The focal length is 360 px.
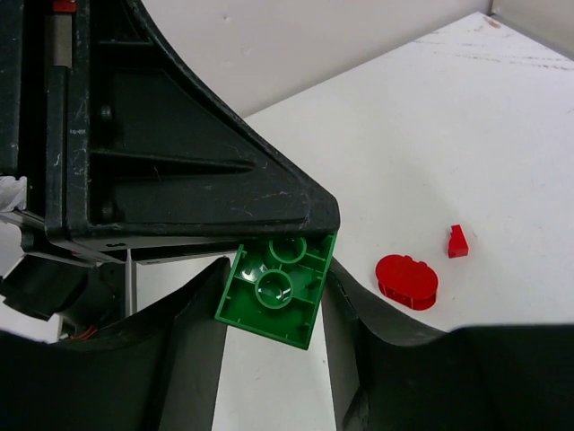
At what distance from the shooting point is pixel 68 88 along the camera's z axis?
9.6cm

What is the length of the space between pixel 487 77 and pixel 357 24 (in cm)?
23.1

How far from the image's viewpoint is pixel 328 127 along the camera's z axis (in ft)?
1.868

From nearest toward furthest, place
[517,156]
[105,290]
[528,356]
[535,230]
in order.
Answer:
[528,356] → [535,230] → [517,156] → [105,290]

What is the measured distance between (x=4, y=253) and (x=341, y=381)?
1.298 feet

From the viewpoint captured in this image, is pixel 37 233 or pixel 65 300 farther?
pixel 65 300

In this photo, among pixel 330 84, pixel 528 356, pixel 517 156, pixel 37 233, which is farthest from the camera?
pixel 330 84

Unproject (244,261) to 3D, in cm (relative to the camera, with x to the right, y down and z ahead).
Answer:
(-1.5, 1.5, 12.2)

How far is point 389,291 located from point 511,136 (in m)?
0.272

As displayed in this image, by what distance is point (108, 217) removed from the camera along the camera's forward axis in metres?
0.097

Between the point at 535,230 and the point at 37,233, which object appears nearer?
the point at 37,233

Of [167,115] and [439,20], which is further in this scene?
[439,20]

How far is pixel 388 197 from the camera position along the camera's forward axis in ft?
1.499

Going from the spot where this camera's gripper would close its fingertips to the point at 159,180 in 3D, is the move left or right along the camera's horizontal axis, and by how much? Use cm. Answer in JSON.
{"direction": "left", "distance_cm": 3.4}

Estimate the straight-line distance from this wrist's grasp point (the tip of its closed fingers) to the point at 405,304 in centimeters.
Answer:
25.9

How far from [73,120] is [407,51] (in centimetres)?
65.0

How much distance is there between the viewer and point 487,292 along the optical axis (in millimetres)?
354

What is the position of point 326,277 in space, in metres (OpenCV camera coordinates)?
(0.013, 0.021, 0.126)

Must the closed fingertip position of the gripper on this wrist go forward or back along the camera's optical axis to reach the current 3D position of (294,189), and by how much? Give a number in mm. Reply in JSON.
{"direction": "back", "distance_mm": 27}

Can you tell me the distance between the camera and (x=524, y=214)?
388 mm

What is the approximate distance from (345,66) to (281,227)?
618 millimetres

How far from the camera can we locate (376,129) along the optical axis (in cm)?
53.3

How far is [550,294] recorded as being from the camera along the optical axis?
33.5cm

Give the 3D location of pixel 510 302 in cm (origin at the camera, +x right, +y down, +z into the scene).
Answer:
(21.6, 8.2, 34.2)

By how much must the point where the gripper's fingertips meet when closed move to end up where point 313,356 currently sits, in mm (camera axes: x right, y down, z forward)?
(31, 125, 221)

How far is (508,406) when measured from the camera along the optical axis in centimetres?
3.2

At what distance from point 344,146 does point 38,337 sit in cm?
52.7
